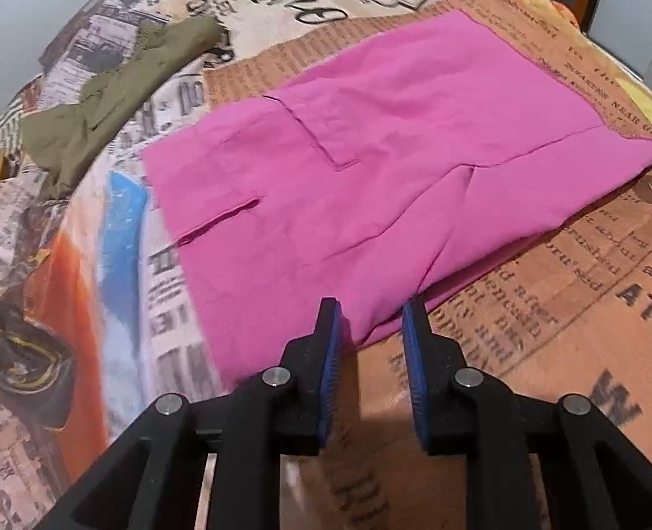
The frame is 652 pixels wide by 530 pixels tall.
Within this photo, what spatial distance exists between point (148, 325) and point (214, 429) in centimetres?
12.0

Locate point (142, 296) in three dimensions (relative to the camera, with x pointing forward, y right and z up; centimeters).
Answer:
(18.1, -10.3, -2.0)

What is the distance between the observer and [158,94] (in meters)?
0.32

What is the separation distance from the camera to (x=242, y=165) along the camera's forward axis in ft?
0.64

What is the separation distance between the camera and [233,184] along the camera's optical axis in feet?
0.62

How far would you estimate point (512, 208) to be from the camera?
148 mm

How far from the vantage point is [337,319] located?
0.11 metres

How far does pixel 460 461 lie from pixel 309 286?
0.09 m

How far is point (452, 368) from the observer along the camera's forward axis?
0.08 metres

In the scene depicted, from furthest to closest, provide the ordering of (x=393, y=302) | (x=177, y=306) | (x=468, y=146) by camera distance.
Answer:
(x=468, y=146) → (x=177, y=306) → (x=393, y=302)

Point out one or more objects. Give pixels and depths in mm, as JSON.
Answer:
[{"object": "olive garment", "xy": [121, 90], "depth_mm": 349}, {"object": "pink pants", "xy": [371, 171], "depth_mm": 191}, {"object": "newspaper-print blanket", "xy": [632, 305], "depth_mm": 106}]

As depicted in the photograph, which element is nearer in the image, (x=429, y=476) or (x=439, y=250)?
(x=429, y=476)

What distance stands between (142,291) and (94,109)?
35.3 centimetres

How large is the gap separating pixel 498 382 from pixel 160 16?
0.67 m

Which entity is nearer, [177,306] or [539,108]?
[177,306]

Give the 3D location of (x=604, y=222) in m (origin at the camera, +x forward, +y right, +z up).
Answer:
(0.144, 0.145, 0.018)

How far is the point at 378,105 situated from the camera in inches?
9.20

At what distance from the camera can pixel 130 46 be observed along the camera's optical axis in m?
0.47
